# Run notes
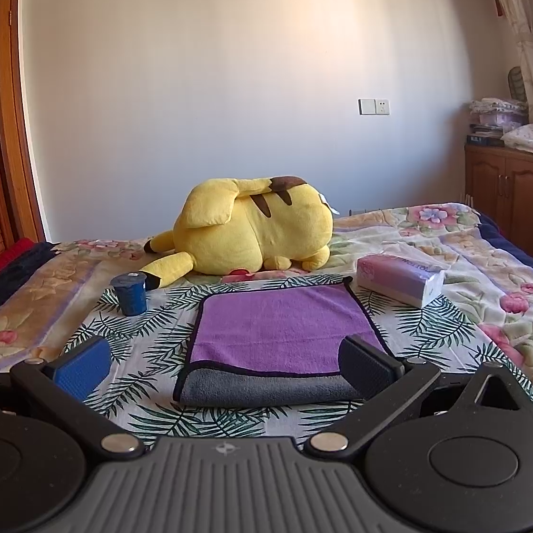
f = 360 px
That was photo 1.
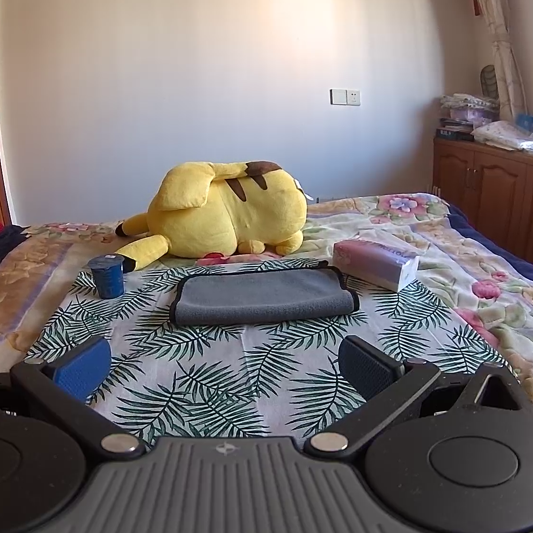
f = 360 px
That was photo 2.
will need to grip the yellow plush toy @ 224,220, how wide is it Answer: ~21.7 centimeters.
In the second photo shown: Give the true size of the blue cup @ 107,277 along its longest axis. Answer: ~7.9 centimeters.
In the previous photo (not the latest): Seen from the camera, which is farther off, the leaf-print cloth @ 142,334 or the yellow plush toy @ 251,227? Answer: The yellow plush toy.
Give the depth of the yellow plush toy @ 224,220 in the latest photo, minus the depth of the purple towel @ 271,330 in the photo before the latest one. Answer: 26.4 centimeters.
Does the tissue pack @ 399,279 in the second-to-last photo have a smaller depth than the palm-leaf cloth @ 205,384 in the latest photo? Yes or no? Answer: No.
